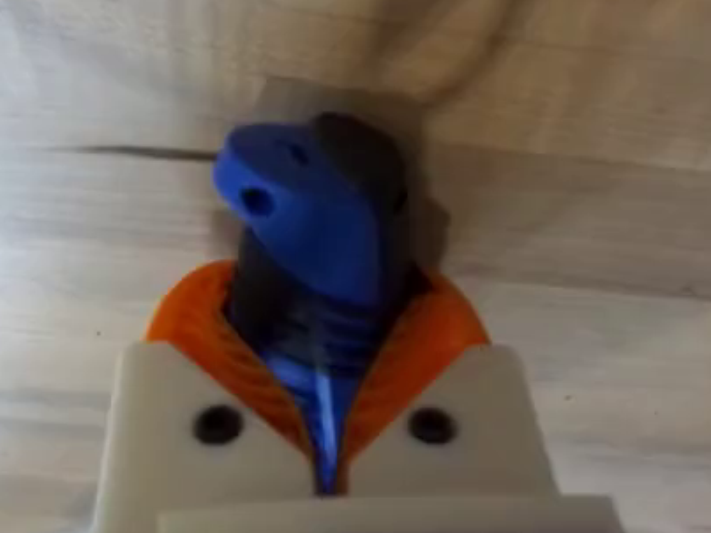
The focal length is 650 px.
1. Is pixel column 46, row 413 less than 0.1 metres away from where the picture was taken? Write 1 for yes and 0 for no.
0
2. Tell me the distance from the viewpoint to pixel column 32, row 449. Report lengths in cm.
27.5 centimetres
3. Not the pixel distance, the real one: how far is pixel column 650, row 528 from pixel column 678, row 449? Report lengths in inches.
3.1 inches
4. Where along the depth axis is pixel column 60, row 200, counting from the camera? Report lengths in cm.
17.6 centimetres
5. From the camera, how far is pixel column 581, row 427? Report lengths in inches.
10.0 inches
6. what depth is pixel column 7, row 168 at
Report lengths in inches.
6.7 inches
